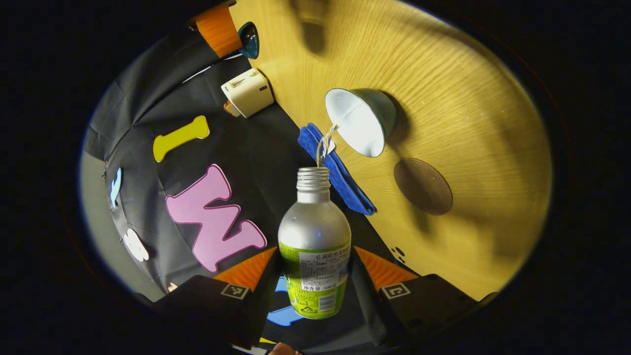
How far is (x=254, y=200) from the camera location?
51.4cm

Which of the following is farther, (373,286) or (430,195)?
(430,195)

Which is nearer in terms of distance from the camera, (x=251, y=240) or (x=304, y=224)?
(x=304, y=224)

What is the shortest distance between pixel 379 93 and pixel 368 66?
43 mm

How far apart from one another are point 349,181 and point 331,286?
0.372 metres

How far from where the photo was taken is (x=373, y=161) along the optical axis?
27.8 cm

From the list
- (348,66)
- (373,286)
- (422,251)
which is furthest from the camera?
(422,251)

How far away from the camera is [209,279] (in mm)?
64

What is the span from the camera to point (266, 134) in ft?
1.972

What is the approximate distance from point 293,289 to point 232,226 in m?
0.445

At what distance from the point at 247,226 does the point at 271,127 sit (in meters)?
0.447

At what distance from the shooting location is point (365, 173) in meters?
0.347

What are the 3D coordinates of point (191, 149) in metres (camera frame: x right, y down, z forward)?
(-0.559, -0.156, 0.540)

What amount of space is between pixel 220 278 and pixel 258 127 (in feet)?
2.123

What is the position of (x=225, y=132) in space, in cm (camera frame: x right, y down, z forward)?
(-40.1, -23.9, 59.5)

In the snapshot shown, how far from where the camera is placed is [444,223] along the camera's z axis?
180 mm

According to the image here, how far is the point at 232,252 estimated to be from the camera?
43.3 cm

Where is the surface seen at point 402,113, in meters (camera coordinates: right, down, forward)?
(0.096, -0.083, 0.138)

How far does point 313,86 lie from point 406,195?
0.288m

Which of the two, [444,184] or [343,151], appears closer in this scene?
[444,184]

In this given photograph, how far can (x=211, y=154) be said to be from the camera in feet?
1.806

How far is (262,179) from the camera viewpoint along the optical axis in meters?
0.545

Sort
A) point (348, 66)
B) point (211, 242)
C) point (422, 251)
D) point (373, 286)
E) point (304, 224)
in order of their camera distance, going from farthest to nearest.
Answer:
1. point (211, 242)
2. point (422, 251)
3. point (348, 66)
4. point (304, 224)
5. point (373, 286)
